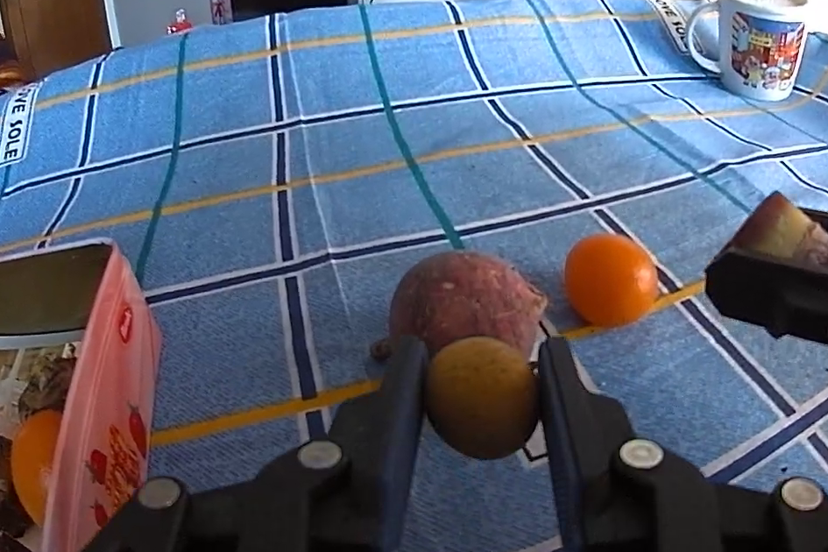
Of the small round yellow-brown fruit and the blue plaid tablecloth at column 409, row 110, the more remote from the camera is the blue plaid tablecloth.
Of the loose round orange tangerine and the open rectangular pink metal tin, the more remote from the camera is the loose round orange tangerine.
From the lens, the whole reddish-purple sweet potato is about 15.4 centimeters away.
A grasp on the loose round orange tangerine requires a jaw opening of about 3.7 centimeters.
